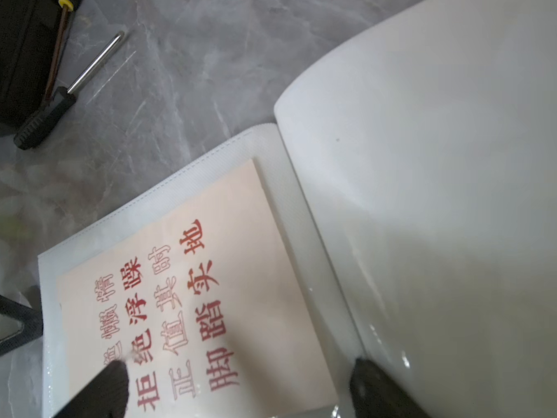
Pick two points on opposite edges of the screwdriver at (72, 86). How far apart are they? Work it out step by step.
Physical size ≈ 11.0 cm
Opposite edges: (18, 148), (122, 31)
Size in the image = √((122 − 18)² + (148 − 31)²) = 157 px
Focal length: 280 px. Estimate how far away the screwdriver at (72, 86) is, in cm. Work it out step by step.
Depth = focal length × physical size / size in the image = 280 × 11.0 / 157 = 19.6 cm
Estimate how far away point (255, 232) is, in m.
0.10
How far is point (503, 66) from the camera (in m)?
0.08
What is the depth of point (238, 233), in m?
0.11
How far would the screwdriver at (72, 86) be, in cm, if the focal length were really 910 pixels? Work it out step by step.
Depth = focal length × physical size / size in the image = 910 × 11.0 / 157 = 63.8 cm
